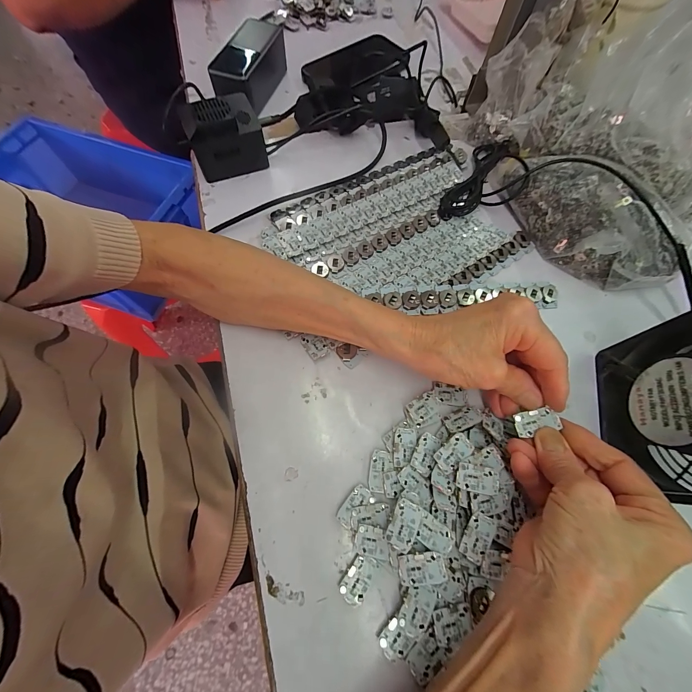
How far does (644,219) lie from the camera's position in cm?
28.9

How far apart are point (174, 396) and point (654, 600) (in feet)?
1.479

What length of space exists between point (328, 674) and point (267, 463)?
0.432ft

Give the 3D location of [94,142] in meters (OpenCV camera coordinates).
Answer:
(-0.515, -0.416, 0.602)

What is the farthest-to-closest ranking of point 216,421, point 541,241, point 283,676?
point 216,421 > point 541,241 > point 283,676

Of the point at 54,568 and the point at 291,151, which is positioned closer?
the point at 54,568

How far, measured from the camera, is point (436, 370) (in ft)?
0.675

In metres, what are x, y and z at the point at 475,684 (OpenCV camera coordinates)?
(0.064, 0.167, 0.145)

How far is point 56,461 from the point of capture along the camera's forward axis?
198mm

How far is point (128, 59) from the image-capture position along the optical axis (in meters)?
0.666

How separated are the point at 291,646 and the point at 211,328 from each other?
111.0 cm

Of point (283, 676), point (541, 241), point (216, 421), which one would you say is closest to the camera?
point (283, 676)

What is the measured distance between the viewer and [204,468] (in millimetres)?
330

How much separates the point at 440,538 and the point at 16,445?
0.890ft

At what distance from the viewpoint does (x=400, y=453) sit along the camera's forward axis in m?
0.224

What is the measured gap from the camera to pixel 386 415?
24.5cm

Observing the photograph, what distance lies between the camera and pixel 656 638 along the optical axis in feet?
0.649

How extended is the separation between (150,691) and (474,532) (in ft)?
3.619

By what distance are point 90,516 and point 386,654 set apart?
225 mm

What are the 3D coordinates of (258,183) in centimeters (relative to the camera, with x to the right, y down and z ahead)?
(-10.6, -19.7, 35.7)

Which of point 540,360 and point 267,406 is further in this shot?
point 267,406

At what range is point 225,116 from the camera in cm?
30.1

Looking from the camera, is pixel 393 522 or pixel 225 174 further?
pixel 225 174
